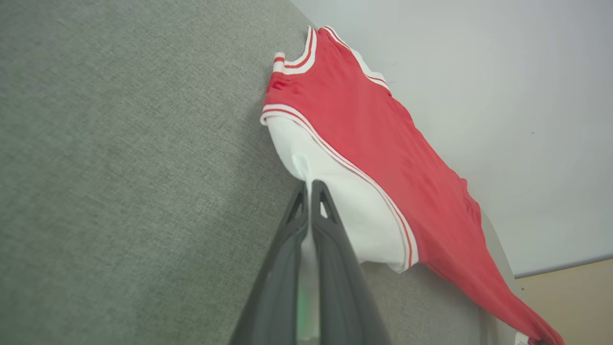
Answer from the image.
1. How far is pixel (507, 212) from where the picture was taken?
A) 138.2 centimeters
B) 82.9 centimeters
B) 82.9 centimeters
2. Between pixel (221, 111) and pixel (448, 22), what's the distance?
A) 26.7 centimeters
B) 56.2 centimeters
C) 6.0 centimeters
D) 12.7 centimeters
B) 56.2 centimeters
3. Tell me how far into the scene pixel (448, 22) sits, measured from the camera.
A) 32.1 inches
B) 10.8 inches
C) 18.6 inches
C) 18.6 inches
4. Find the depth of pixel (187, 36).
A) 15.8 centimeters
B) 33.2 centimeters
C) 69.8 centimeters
A) 15.8 centimeters
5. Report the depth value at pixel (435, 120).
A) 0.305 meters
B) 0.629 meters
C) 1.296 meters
B) 0.629 meters
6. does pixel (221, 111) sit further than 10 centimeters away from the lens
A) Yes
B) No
A) Yes
